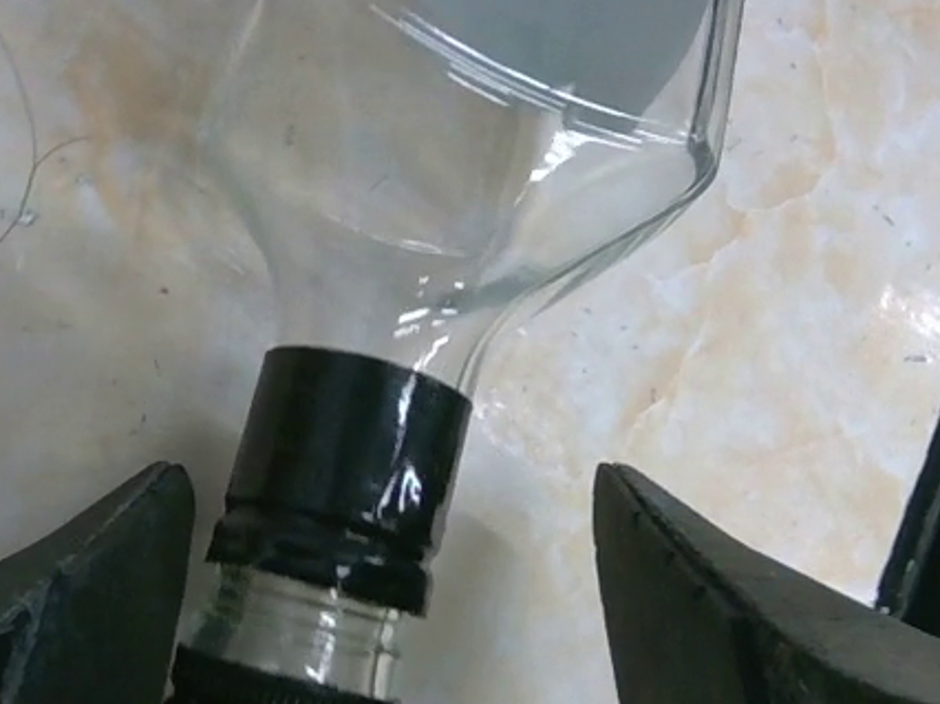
Q1. Report the depth value at the bottle.
A1. 119 mm

Q2. How far laterally do the gripper fingers have to travel to be aligned with the bottle?
A2. 9 mm right

